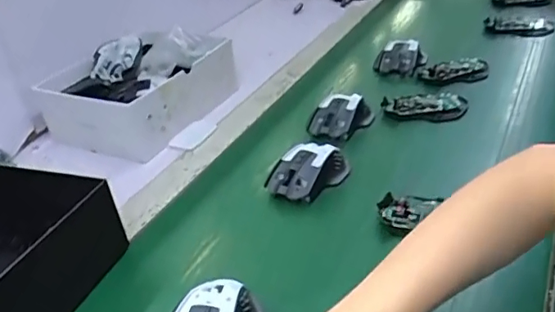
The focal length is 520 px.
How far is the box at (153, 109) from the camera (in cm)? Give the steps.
Edges: (44, 120), (237, 80)
Actual span ≈ 30.9 cm
Apparent span = √((237 - 44)² + (120 - 80)²) = 197 px
Depth = focal length × actual span / apparent span = 520 × 30.9 / 197 = 81.6 cm
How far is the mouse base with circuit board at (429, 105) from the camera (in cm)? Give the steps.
Edges: (383, 110), (468, 105)
Actual span ≈ 11.9 cm
Apparent span = √((468 - 383)² + (110 - 105)²) = 85 px
Depth = focal length × actual span / apparent span = 520 × 11.9 / 85 = 72.8 cm
